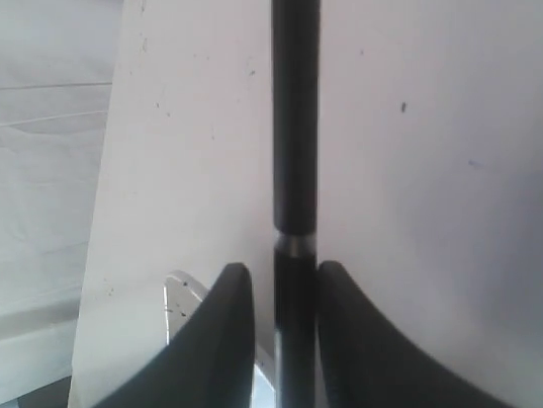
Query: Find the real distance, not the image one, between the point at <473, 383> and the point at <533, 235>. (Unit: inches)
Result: 1.7 in.
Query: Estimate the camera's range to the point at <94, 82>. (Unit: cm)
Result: 49.2 cm.
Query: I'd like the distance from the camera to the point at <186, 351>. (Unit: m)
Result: 0.084 m.
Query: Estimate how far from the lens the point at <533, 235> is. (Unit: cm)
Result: 9.8 cm.
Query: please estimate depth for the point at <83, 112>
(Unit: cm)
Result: 52.9 cm.
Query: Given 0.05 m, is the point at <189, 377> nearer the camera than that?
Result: Nope.
